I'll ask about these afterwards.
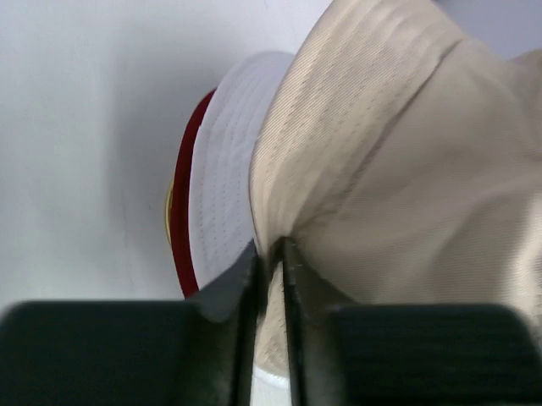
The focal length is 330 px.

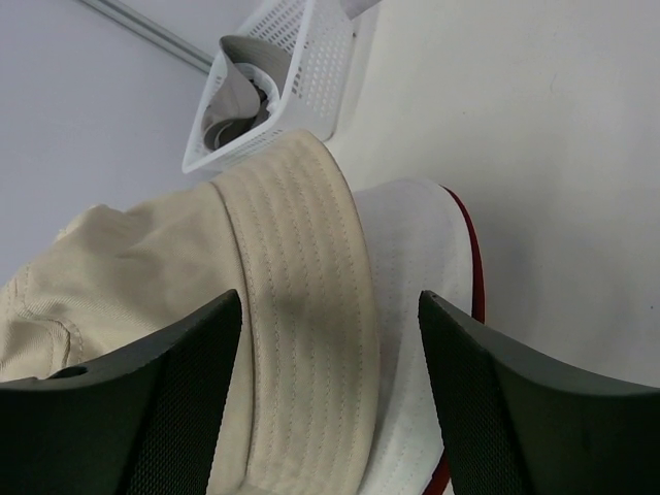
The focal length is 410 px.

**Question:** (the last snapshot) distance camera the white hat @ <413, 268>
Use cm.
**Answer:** Around 17.8 centimetres.

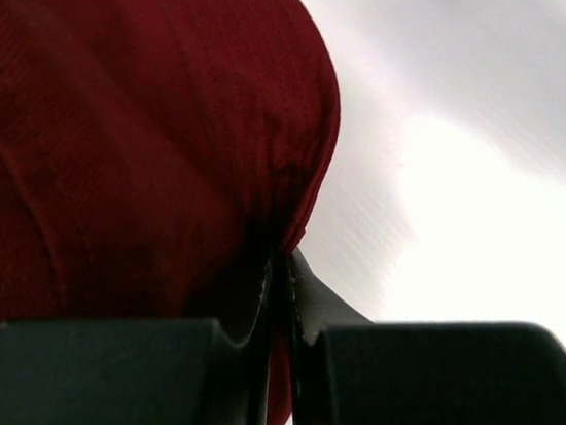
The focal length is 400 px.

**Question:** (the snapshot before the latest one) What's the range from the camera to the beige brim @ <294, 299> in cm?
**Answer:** Looks like 15.3 centimetres.

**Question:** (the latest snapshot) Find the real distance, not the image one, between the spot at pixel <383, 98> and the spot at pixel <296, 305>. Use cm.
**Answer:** Best guess: 18.9 centimetres.

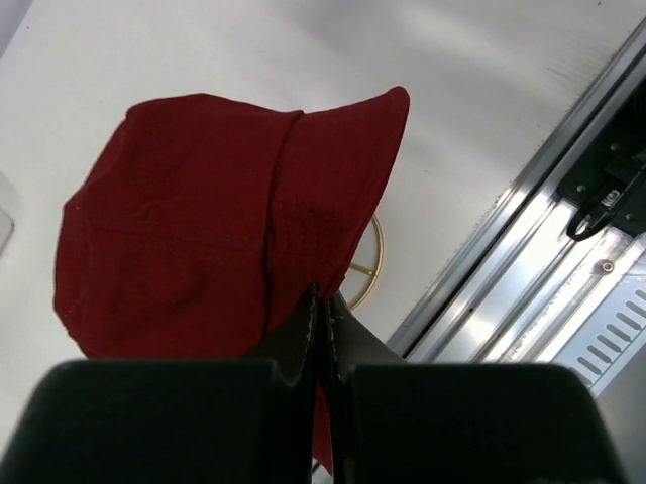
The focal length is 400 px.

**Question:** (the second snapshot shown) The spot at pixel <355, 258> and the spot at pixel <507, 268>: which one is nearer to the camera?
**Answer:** It's the spot at pixel <355, 258>.

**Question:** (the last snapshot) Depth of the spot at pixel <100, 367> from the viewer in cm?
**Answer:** Depth: 3.4 centimetres.

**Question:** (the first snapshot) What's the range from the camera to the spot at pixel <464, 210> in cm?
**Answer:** Approximately 15.9 centimetres.

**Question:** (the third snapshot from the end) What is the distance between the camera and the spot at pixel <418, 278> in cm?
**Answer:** It's roughly 17.6 centimetres from the lens.

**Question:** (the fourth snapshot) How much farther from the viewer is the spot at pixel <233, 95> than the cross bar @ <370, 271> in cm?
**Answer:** Depth difference is 7.4 centimetres.

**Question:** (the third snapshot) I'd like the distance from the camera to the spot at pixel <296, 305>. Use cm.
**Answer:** About 8.9 centimetres from the camera.

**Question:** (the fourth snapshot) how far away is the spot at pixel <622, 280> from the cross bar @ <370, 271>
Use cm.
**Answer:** That's roughly 20.1 centimetres.

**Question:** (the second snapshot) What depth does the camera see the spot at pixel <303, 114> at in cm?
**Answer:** I'd estimate 50.8 centimetres.

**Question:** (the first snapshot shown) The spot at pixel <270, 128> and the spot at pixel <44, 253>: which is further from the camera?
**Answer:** The spot at pixel <44, 253> is deeper.

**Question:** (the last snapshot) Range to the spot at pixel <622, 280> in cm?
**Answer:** 30.5 centimetres or so.

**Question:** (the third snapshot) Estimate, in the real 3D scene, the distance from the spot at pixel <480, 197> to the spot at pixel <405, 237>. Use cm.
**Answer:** About 4.9 centimetres, straight-line.

